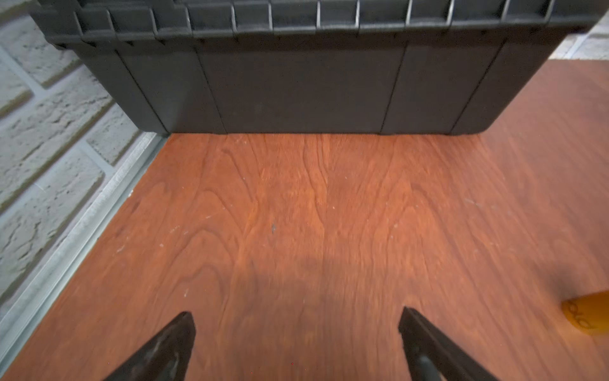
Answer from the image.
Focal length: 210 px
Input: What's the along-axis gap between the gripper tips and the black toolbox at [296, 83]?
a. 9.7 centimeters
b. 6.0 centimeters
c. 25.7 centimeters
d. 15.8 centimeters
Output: d. 15.8 centimeters
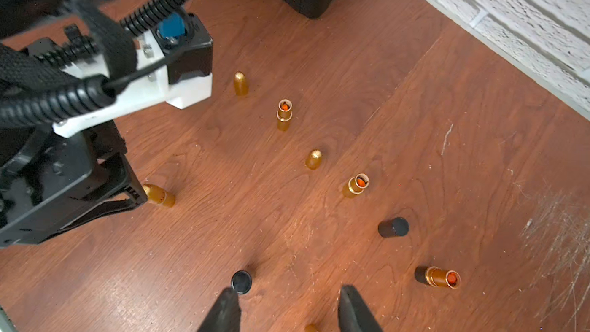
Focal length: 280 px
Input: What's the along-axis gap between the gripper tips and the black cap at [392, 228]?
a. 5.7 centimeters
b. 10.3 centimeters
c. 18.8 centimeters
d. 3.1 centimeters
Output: c. 18.8 centimeters
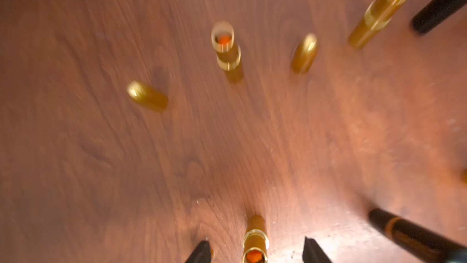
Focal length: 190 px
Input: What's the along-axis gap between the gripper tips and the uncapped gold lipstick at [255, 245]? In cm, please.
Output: 2.1 centimeters.
